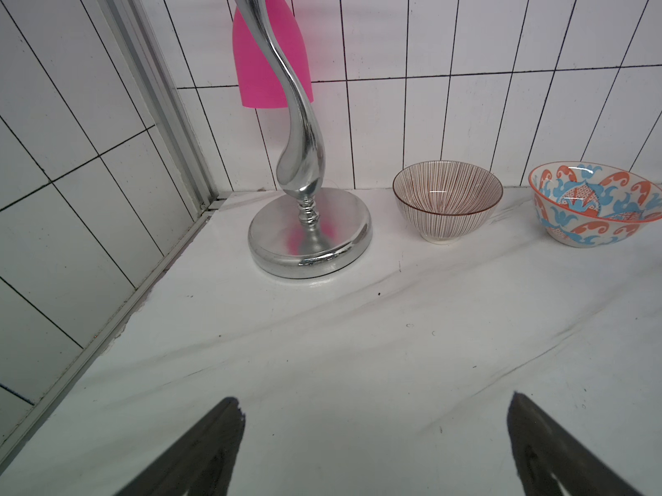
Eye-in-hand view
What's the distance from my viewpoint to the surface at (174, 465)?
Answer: It's 6.8 centimetres away.
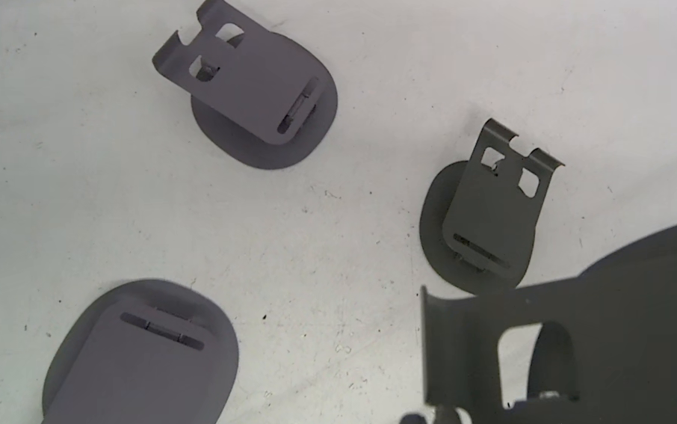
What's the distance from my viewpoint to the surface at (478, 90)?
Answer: It's 34.7 centimetres away.
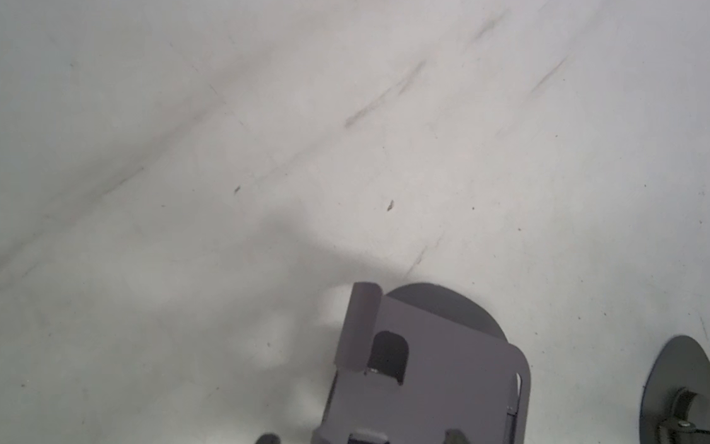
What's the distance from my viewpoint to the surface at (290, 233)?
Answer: It's 13.2 centimetres away.
